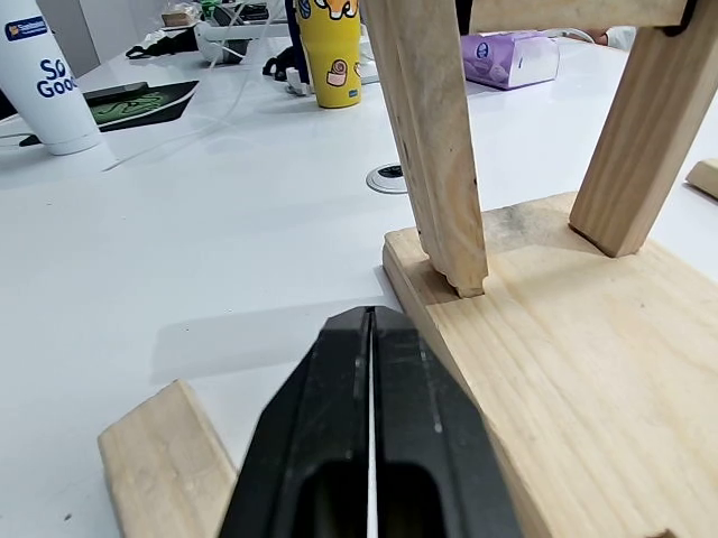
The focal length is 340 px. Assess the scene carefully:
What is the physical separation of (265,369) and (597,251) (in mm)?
184

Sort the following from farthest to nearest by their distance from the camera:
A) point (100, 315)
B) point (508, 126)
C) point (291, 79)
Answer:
point (291, 79) → point (508, 126) → point (100, 315)

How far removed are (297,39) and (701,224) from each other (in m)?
0.534

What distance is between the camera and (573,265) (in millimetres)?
174

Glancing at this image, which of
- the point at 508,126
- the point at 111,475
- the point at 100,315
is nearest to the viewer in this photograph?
the point at 111,475

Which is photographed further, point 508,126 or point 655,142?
point 508,126

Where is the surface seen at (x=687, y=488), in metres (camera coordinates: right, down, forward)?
(0.096, 0.058, 0.099)

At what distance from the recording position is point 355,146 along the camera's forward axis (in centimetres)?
38.3

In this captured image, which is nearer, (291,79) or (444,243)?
(444,243)

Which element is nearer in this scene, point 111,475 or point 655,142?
point 111,475

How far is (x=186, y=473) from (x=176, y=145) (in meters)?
0.443

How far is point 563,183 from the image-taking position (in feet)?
0.931

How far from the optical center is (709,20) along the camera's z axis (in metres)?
0.126

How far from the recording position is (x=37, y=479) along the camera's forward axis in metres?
0.140

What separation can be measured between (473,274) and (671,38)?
127mm

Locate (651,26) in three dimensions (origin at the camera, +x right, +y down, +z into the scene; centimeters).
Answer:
(11.2, -10.6, 13.1)

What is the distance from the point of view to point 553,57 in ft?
1.633

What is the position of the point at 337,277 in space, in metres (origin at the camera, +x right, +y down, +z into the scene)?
(-0.019, -0.010, 0.219)

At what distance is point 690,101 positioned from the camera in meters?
0.139

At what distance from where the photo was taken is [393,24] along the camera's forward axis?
100 millimetres

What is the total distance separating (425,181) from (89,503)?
7.17 inches

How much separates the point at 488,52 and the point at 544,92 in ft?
0.335

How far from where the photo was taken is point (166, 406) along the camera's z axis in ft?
0.458
